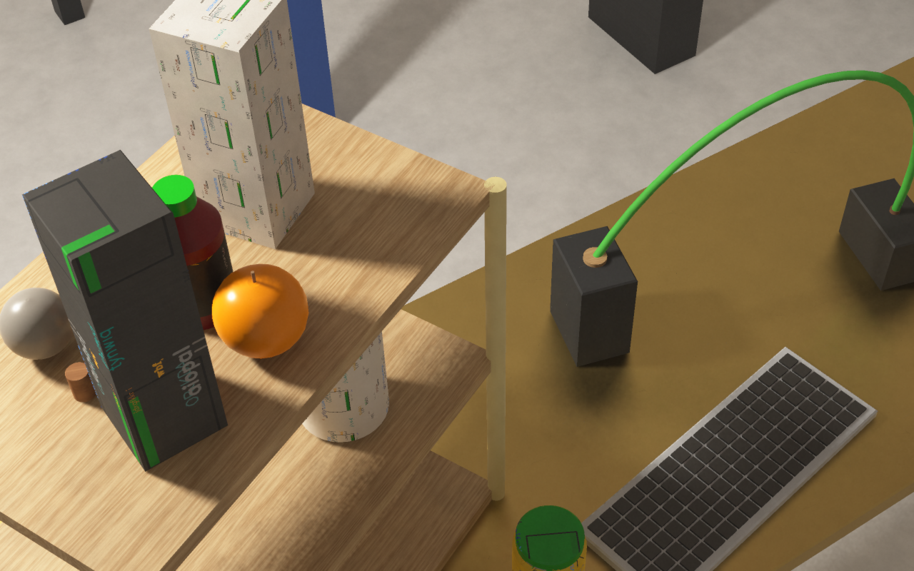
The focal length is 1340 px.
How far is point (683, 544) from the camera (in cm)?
139.4
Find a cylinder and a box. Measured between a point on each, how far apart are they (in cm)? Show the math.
Cylinder: pixel (80, 382), depth ≈ 95.3 cm
Box: pixel (237, 111), depth ≈ 96.5 cm
Offset across the image ≈ 22.4 cm
Depth offset = 96.5 - 95.3 = 1.2 cm
Straight-line distance = √(offset across the image² + depth offset²) = √(22.4² + 1.2²) = 22.4 cm
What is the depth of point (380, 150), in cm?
114.3
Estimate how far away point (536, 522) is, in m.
1.32
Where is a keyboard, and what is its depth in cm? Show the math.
Pixel: (728, 471)
Edges: (690, 428), (767, 518)
Size in pixels = √((767 - 690)² + (518 - 428)²) = 118 px
Real size ≈ 13.3 cm
Distance from the camera = focal length · real size / size in pixels = 1340 · 13.3 / 118 = 151.0 cm
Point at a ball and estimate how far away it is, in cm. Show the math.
Pixel: (35, 324)
Edges: (21, 290), (45, 357)
Size in pixels = √((45 - 21)² + (357 - 290)²) = 71 px
Real size ≈ 5.2 cm
Distance from the camera = focal length · real size / size in pixels = 1340 · 5.2 / 71 = 98.1 cm
